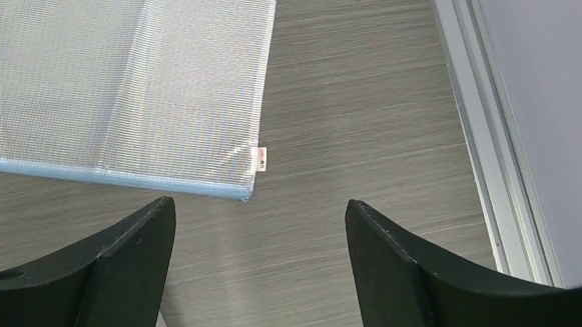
side shift to align with the metal rail at <485, 120>: right: 261 mm
gripper approach offset of the metal rail at <485, 120>: 250 mm
